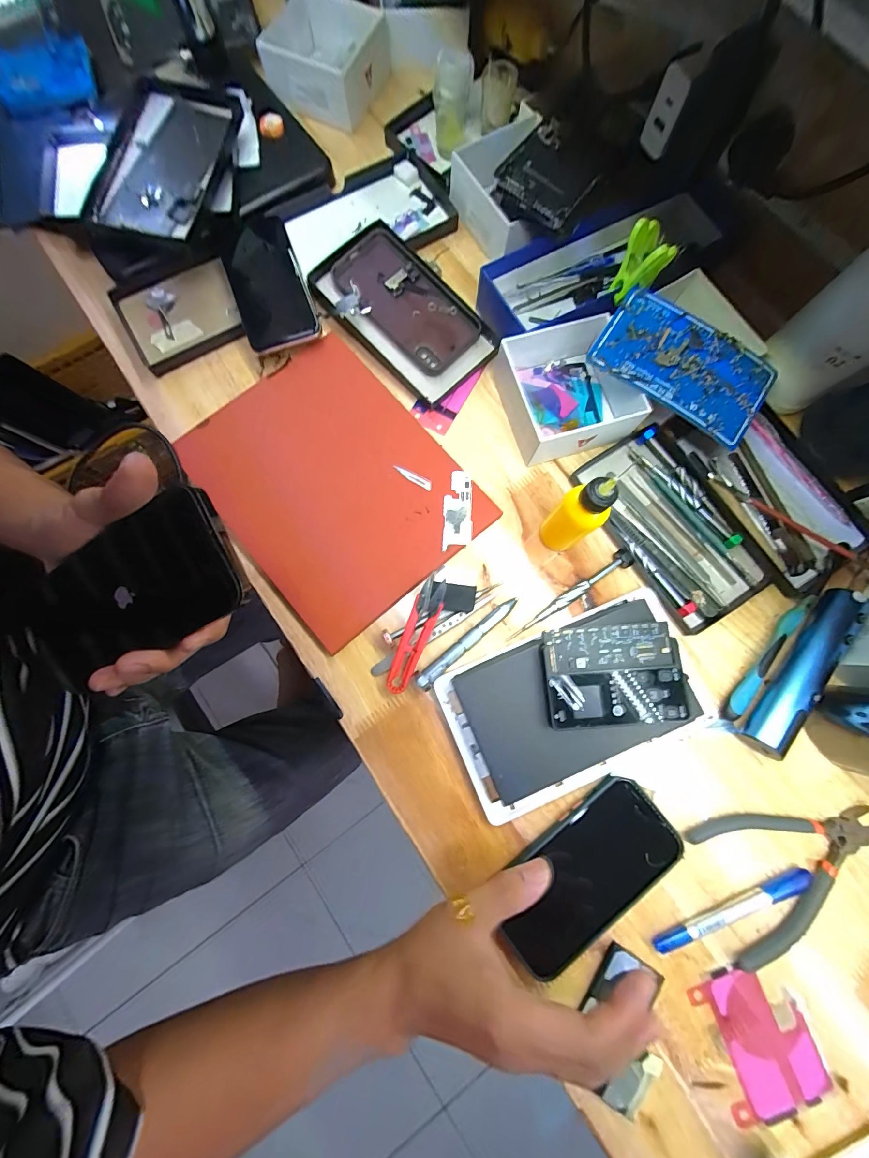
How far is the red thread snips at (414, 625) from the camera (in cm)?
31.3
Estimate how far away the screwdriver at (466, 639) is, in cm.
31.4
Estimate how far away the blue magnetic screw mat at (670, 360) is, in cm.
32.4
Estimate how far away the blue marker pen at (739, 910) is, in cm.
28.7
